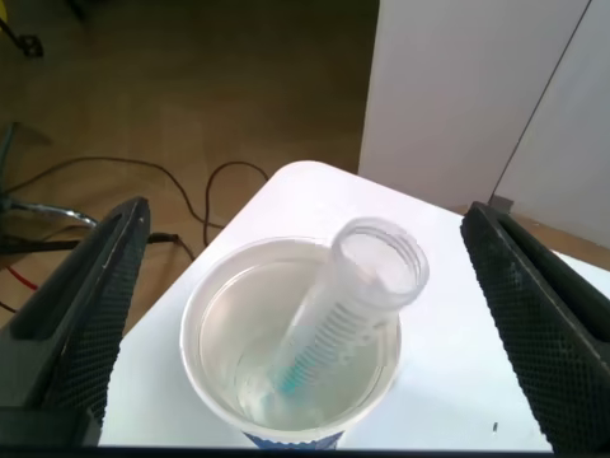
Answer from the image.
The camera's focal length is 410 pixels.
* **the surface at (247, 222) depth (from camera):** 29 centimetres
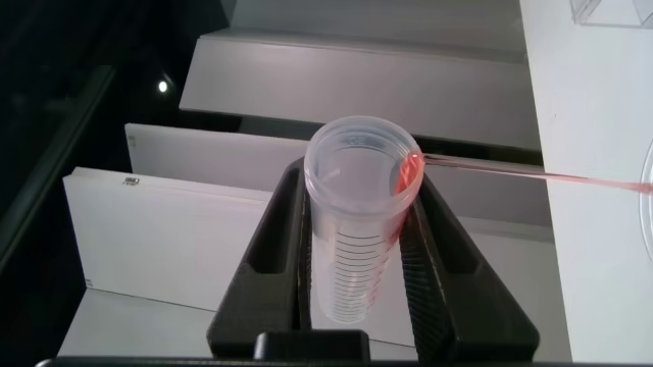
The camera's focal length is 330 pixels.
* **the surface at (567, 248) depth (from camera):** 29 centimetres
